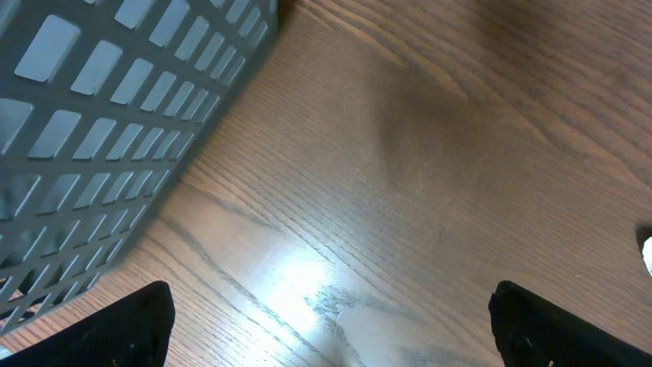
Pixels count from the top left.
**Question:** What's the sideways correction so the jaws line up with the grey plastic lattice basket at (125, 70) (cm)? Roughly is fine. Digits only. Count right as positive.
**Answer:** -10

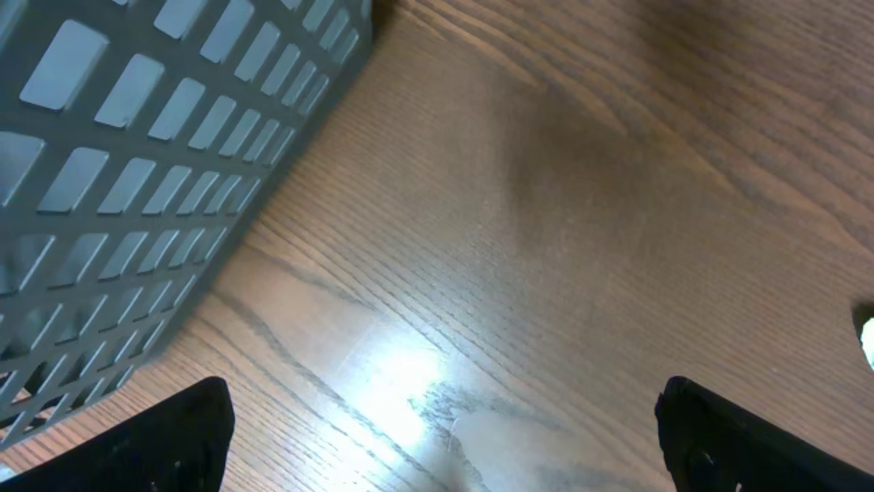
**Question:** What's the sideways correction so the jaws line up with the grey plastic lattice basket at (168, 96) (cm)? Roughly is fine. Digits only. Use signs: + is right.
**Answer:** -10

